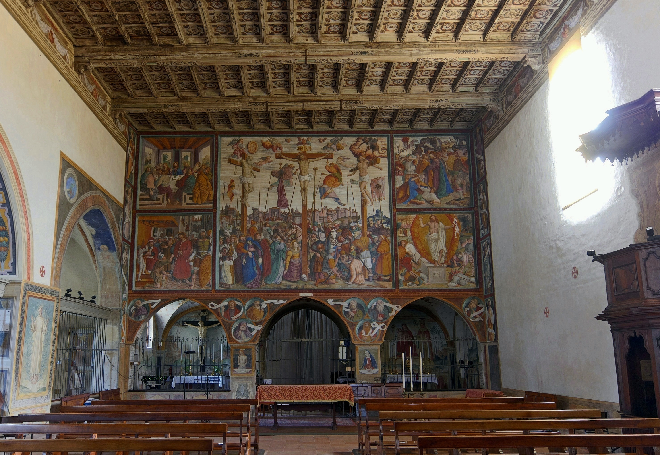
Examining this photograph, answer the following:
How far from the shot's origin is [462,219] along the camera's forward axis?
17.5 metres

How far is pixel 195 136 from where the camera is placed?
17767mm

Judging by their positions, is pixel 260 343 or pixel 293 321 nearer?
pixel 260 343

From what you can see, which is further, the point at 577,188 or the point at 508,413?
the point at 577,188

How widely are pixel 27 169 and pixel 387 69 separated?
8602 millimetres

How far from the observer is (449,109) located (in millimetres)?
17176

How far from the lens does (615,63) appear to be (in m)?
10.2

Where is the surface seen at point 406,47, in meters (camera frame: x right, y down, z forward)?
(1.70, -4.03, 13.96)

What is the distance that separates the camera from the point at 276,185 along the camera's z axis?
691 inches

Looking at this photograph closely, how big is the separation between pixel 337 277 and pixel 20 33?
385 inches

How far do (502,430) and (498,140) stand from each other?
10604 millimetres

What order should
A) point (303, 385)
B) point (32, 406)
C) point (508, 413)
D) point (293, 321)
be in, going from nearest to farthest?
point (508, 413) → point (32, 406) → point (303, 385) → point (293, 321)

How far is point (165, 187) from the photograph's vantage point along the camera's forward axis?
57.1 ft

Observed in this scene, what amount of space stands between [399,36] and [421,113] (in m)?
3.81

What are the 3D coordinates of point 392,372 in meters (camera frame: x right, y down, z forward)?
(2.08, 4.86, 20.90)

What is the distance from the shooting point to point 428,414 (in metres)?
7.70

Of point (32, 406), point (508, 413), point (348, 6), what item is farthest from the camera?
point (348, 6)

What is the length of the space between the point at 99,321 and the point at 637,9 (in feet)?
45.1

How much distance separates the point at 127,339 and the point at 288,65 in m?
8.38

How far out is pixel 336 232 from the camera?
17300 millimetres

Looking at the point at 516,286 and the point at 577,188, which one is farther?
the point at 516,286

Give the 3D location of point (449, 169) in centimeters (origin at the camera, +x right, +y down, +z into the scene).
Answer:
(342, -167, 1787)

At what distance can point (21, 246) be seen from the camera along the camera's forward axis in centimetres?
1035
